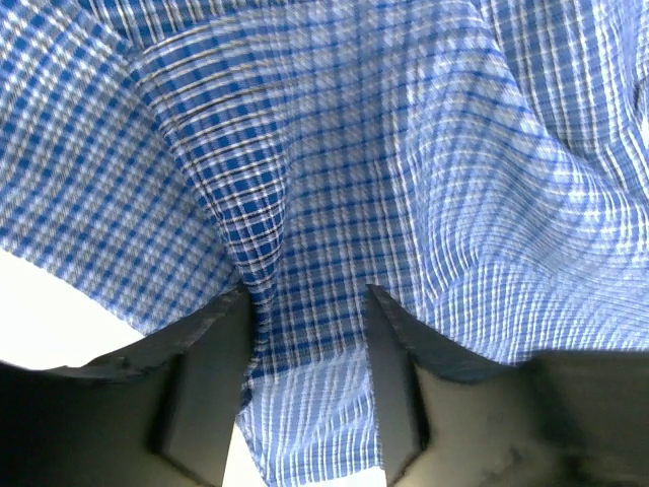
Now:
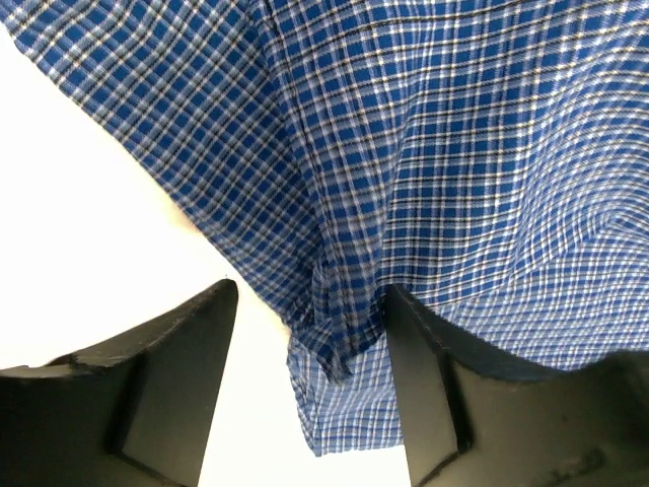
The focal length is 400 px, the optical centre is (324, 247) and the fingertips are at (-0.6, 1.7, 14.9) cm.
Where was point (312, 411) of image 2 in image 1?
[262, 459]
